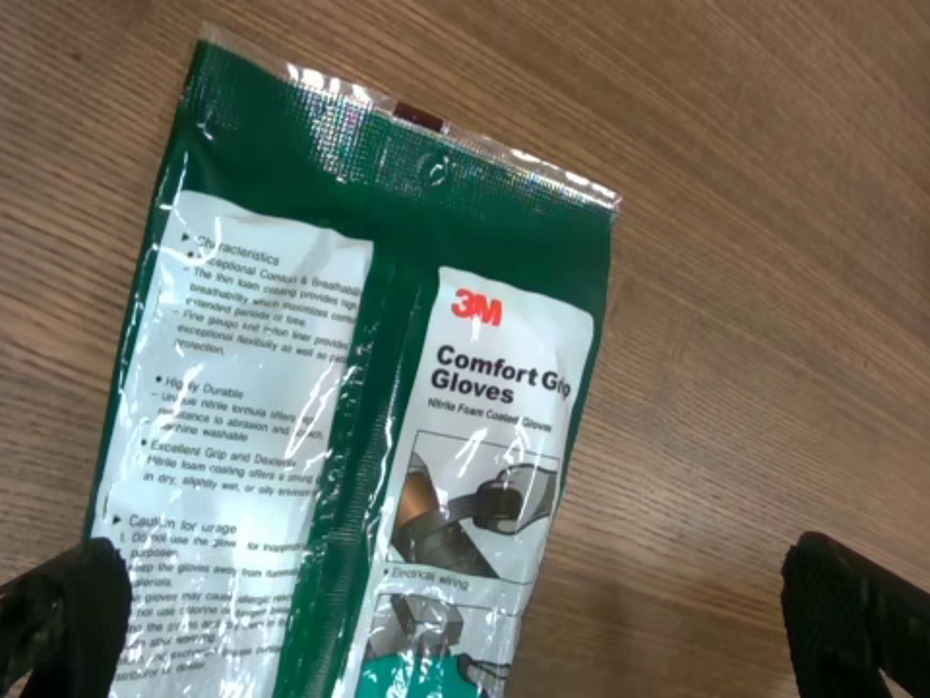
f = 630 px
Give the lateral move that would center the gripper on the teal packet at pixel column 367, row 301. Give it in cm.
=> 2.4 cm left
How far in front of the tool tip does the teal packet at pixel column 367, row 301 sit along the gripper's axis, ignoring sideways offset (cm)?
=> 9.0 cm
